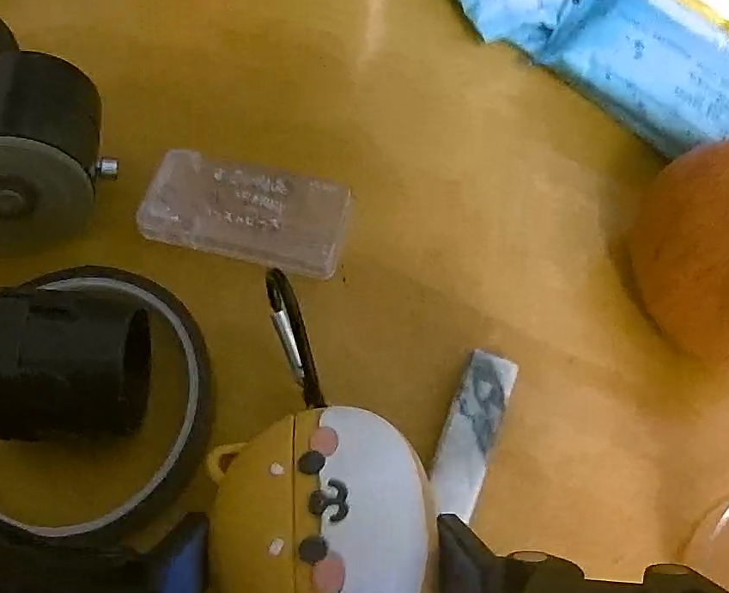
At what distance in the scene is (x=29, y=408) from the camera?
0.15 meters

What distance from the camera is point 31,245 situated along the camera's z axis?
0.646ft

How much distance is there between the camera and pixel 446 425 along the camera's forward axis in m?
0.18

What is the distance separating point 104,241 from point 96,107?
0.150ft

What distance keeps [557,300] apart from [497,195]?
4.4 centimetres

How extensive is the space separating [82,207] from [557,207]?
0.16m

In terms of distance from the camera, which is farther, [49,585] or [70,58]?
[70,58]

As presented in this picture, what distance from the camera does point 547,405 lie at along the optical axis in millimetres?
194

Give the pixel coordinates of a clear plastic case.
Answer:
(246,211)

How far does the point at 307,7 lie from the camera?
267 mm

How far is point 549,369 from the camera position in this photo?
0.20m

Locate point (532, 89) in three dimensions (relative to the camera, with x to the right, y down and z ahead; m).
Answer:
(0.071, -0.088, 0.256)

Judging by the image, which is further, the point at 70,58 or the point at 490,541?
the point at 70,58

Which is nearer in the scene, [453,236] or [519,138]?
[453,236]

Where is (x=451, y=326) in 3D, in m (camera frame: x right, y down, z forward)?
(0.027, 0.009, 0.203)

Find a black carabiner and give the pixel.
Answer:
[294, 332]

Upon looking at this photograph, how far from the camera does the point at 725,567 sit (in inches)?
5.83

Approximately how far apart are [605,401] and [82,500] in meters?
0.16

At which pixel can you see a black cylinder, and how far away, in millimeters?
(66,370), 146 millimeters

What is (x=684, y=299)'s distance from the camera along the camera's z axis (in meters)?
0.18

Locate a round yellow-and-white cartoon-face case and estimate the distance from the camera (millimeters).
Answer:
(332, 534), 113 millimeters
